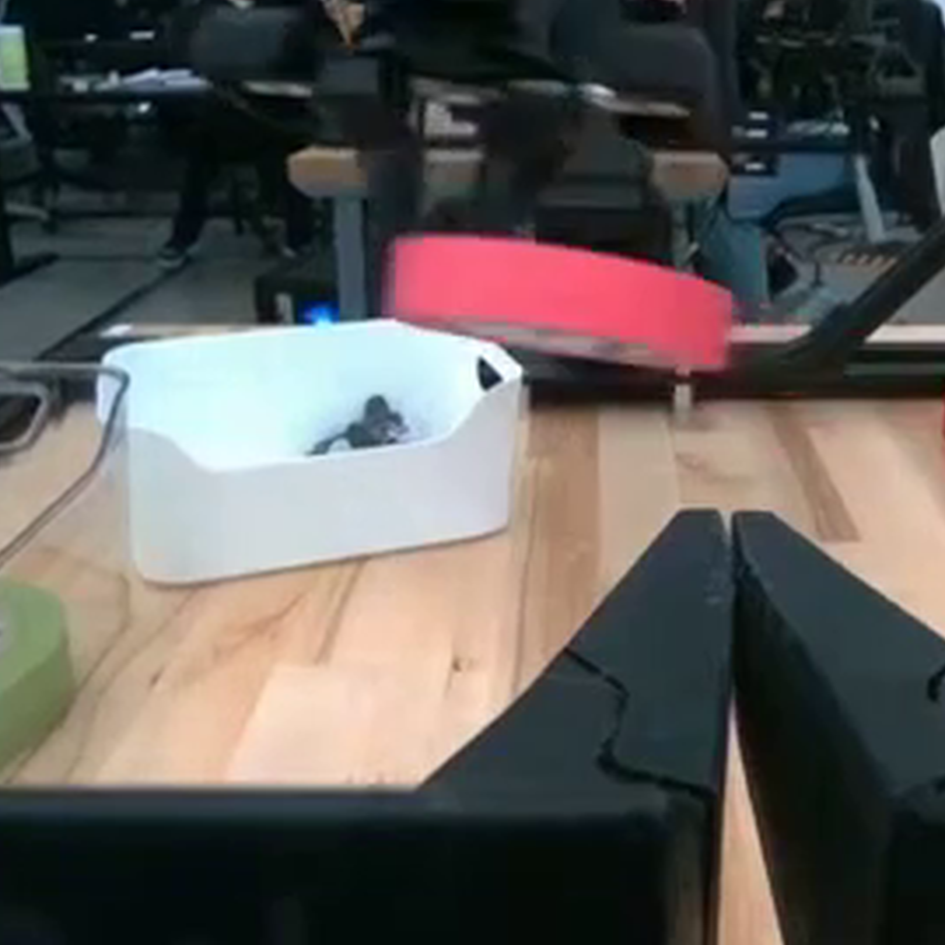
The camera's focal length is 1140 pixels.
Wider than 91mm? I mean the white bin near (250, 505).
yes
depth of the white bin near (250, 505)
I'd say 513mm.
